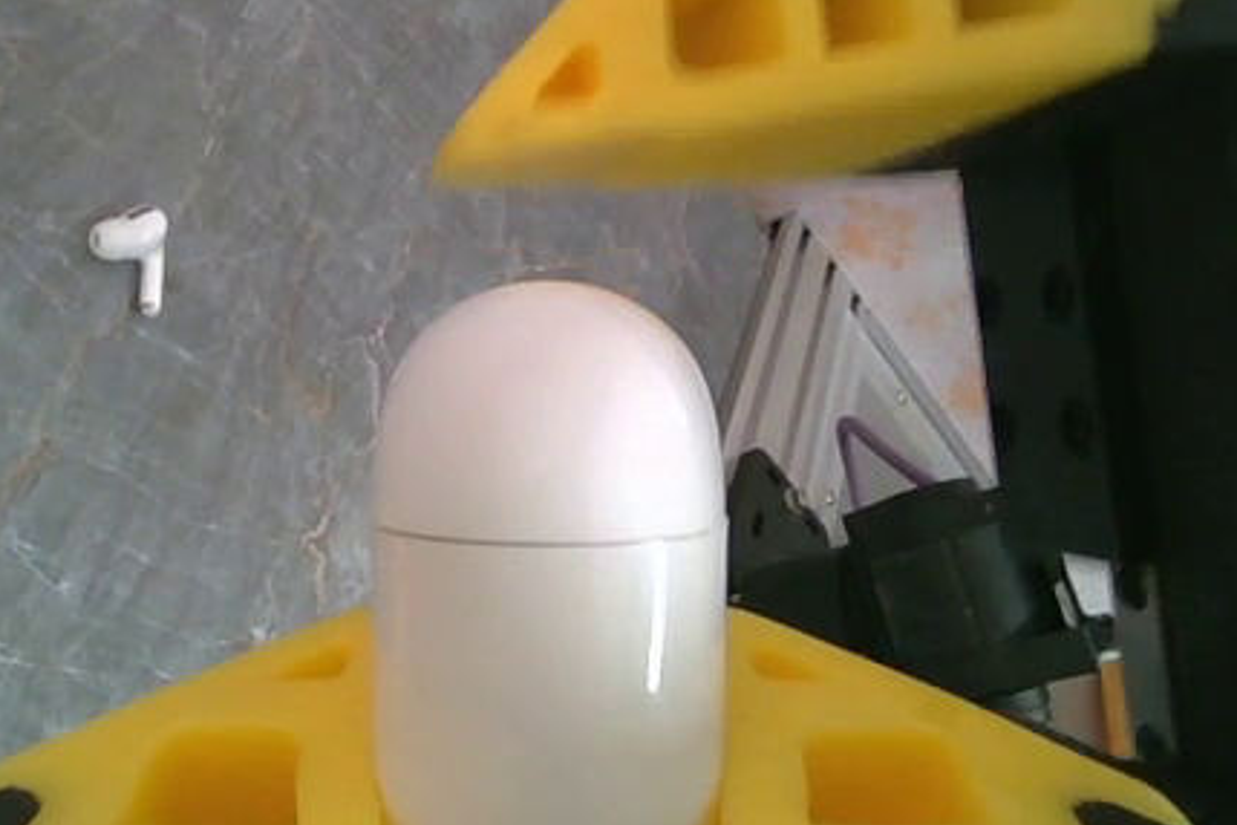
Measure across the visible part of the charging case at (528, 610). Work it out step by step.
Real size ≈ 2.0 cm
Endpoints: (373, 610), (725, 610)
Size in pixels = 725 − 373 = 352 px
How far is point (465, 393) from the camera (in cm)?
6.2
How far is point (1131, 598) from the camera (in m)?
0.14
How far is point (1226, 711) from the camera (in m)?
0.12
